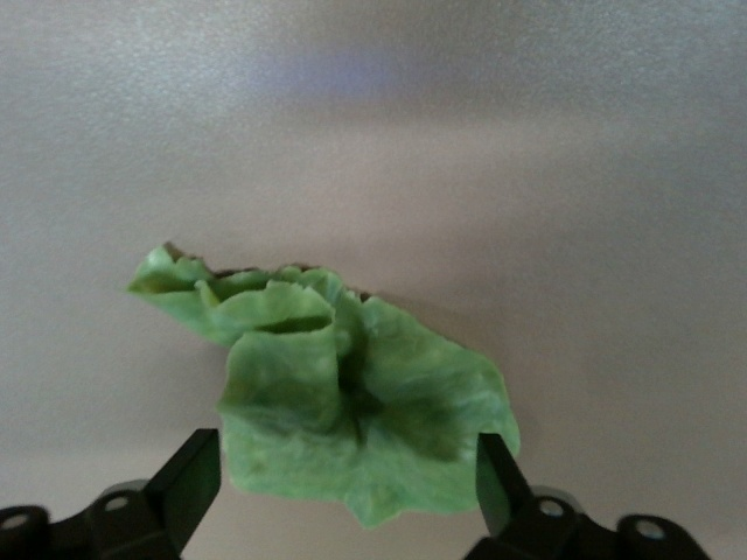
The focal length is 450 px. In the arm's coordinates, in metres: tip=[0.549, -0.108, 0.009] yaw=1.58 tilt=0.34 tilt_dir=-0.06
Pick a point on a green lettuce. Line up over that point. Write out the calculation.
Green lettuce: pixel (351, 405)
Where the gripper would land: (349, 450)
Error right in the image: about 0.001 m
Error up in the image: about 0.018 m
Image right, in the arm's axes = (cos(yaw), sin(yaw)) = (cos(1.58), sin(1.58)) = (-0.009, 1.000)
Image up, in the arm's axes = (-sin(yaw), cos(yaw)) = (-1.000, -0.009)
Move = error right * image right + error up * image up = 0.001 * (-0.009, 1.000) + 0.018 * (-1.000, -0.009) = (-0.018, 0.001) m
New position = tip + move = (0.549, -0.108) + (-0.018, 0.001) = (0.531, -0.107) m
Distance to move = sqrt((-0.018)^2 + 0.001^2) = 0.018 m
Lined up before the move (within 0.02 m)? 0.018 < 0.02, so yes
